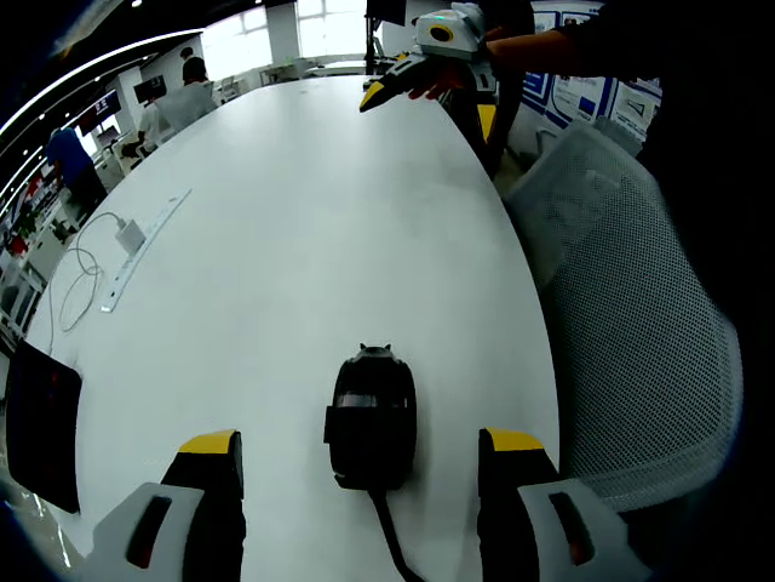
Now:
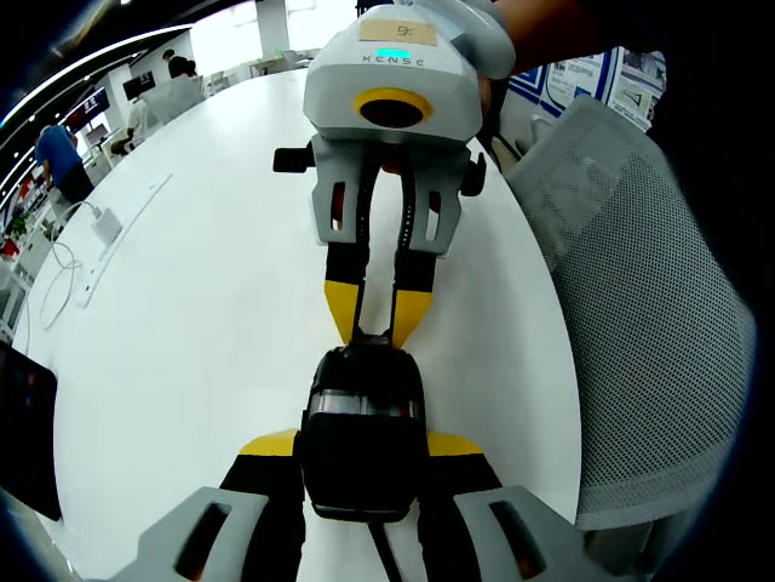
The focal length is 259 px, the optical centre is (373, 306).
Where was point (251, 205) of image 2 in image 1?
[269, 217]
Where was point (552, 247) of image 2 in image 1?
[552, 256]
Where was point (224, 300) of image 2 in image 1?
[247, 306]
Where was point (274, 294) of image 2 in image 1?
[293, 301]
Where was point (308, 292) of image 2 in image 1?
[324, 300]
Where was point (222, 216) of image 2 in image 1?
[241, 227]
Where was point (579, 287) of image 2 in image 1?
[575, 294]
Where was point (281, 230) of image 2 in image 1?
[298, 243]
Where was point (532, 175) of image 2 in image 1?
[533, 186]
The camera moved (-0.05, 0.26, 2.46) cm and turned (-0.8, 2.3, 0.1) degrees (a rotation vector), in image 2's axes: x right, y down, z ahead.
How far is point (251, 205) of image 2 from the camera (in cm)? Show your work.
In image 1: (269, 217)
Lens distortion: too large to triangulate
Estimated depth ≈ 26.1 cm
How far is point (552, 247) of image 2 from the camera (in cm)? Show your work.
In image 1: (552, 256)
Lens distortion: too large to triangulate
Estimated depth ≈ 25.5 cm
